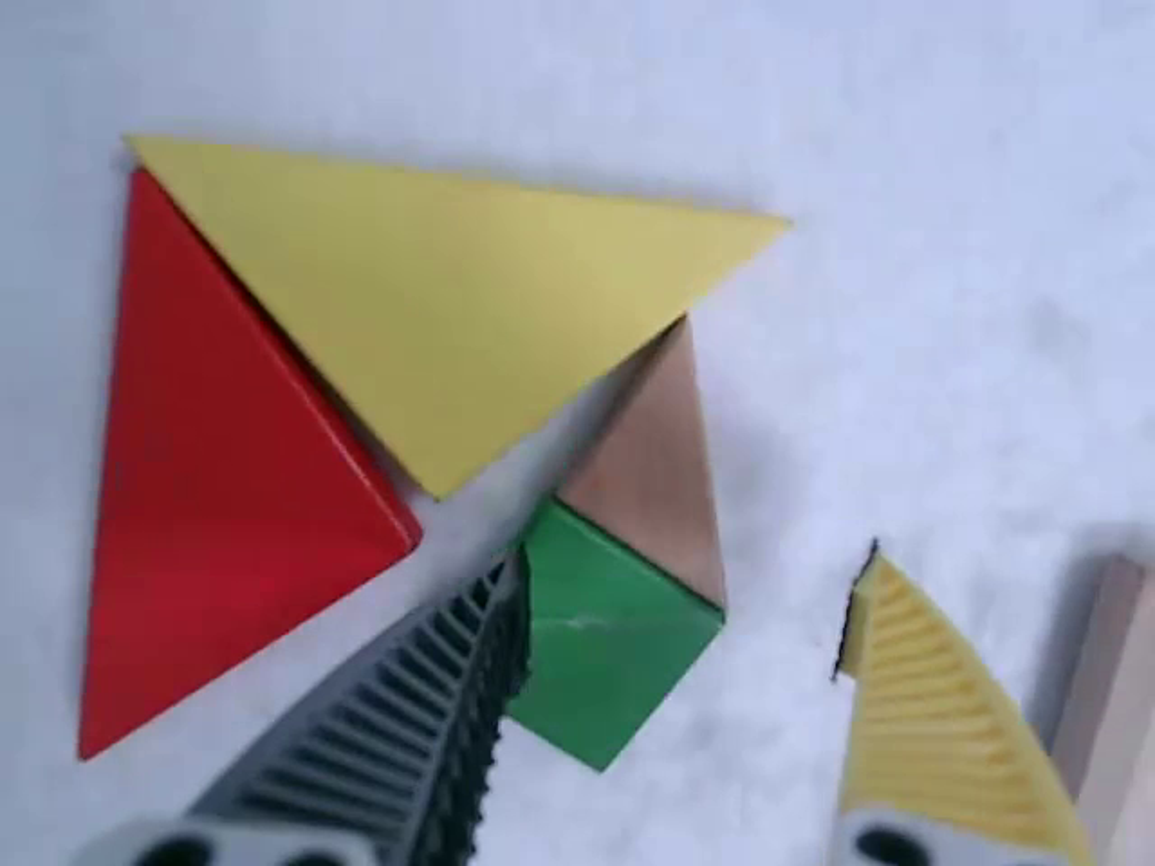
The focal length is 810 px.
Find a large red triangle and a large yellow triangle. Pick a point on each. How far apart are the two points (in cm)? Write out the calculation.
Large red triangle: pixel (219, 469), depth ~ 12.5 cm
Large yellow triangle: pixel (435, 307), depth ~ 12.1 cm
Offset across the image ~ 4.2 cm
Depth offset = 12.5 - 12.1 = 0.4 cm
Straight-line distance = sqrt(offset across the image**2 + depth offset**2) = sqrt(4.2**2 + 0.4**2) = 4.2 cm
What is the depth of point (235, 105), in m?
0.123
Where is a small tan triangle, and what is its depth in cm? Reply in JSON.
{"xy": [648, 466], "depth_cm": 12.5}
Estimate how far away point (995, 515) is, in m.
0.141
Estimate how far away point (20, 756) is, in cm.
14.5
